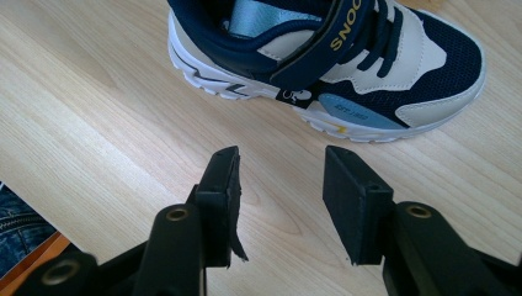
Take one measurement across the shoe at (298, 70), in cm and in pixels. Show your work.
Real size ≈ 20.1 cm
Edge pixels: (182, 70), (484, 70)
Size in the image = 484 - 182 = 302 px
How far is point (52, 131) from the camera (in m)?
0.227
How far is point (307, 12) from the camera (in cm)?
16.0
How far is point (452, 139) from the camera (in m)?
0.207
